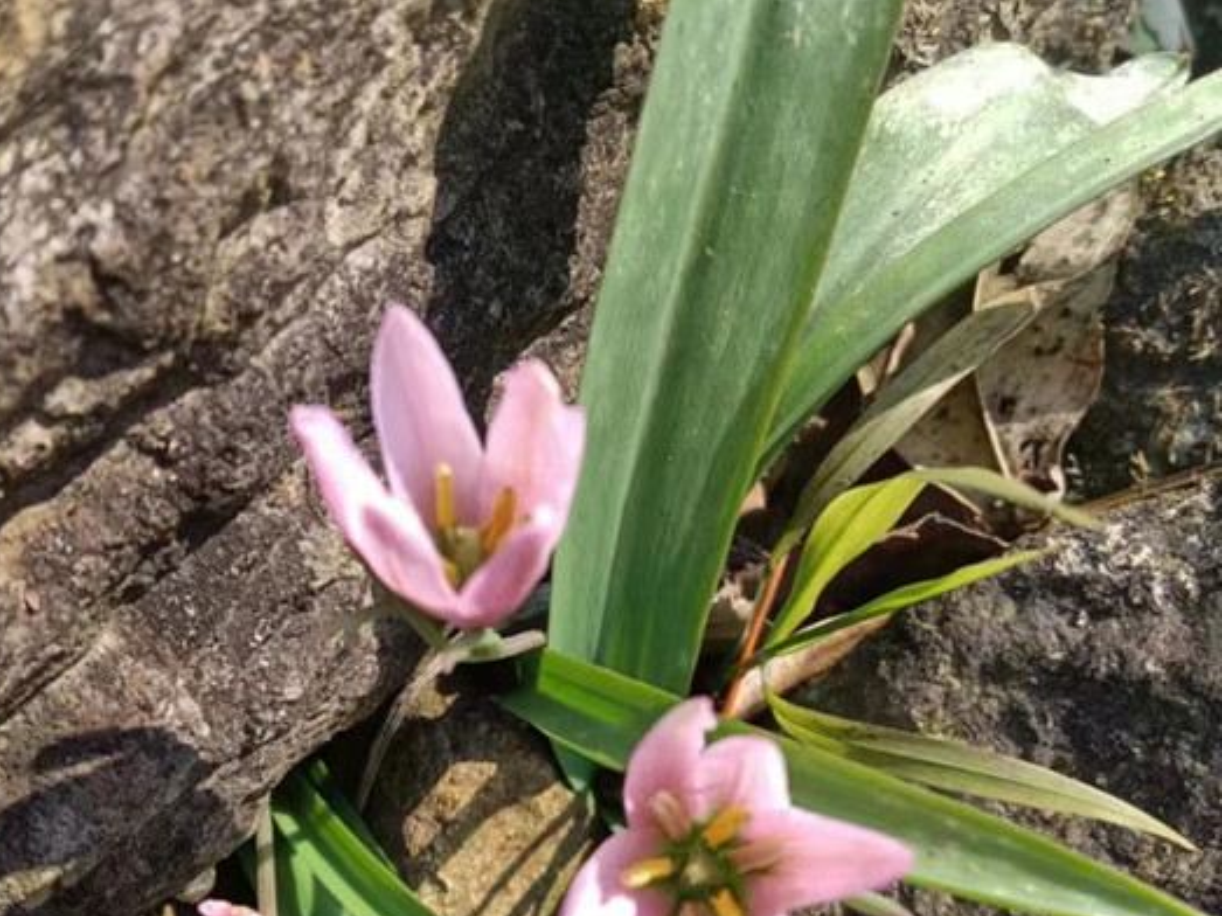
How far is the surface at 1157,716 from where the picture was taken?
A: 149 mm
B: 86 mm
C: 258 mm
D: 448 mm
C: 258 mm
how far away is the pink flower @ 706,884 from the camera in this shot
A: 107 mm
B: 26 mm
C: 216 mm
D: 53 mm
C: 216 mm
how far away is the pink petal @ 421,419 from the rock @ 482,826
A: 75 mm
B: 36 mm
A: 75 mm
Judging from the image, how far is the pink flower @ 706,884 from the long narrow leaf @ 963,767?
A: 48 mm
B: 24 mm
A: 48 mm
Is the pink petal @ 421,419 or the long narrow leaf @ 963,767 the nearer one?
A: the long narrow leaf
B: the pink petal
B: the pink petal
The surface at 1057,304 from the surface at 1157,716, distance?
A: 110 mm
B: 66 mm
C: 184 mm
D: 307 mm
B: 66 mm
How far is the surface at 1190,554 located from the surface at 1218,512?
7 mm
